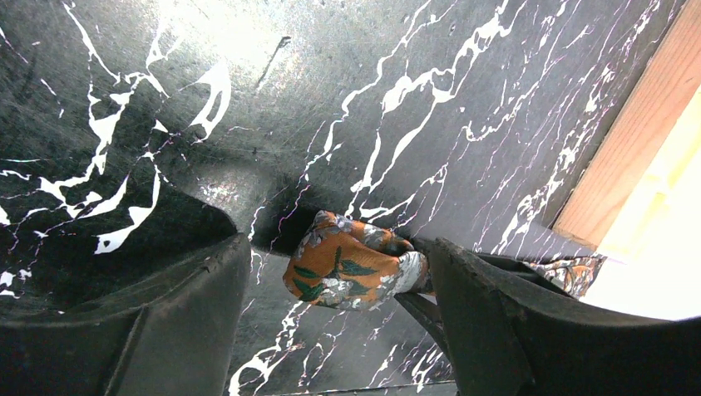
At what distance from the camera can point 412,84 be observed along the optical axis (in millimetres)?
179

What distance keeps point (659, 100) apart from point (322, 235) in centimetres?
40.7

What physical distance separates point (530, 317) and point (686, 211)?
0.860m

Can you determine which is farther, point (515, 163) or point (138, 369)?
point (515, 163)

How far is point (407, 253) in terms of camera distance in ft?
0.608

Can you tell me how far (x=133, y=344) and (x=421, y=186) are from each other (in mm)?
179

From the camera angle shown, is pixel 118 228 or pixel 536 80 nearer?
pixel 118 228

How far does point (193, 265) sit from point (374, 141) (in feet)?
0.349

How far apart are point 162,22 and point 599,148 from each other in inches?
17.32

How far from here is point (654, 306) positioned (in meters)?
0.670

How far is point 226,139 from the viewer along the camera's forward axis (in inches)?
5.20

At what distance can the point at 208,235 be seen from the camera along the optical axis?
0.144 metres

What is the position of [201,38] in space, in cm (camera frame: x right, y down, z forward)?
(-4.7, -5.1, 11.3)

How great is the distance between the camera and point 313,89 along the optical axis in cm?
14.6

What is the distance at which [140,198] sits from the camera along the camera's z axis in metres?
0.121

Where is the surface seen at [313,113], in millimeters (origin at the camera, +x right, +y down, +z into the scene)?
(-16, -35, 150)

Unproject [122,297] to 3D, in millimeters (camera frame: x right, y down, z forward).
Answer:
(-53, 23, 81)

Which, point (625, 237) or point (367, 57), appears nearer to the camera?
point (367, 57)

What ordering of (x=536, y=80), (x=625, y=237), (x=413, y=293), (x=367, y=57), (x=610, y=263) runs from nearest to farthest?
(x=367, y=57)
(x=413, y=293)
(x=536, y=80)
(x=625, y=237)
(x=610, y=263)

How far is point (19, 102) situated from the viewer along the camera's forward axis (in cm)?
9.2

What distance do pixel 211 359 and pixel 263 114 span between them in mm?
86

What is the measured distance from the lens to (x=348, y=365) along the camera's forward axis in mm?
260

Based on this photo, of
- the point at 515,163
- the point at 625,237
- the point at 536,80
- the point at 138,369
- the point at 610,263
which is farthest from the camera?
the point at 610,263
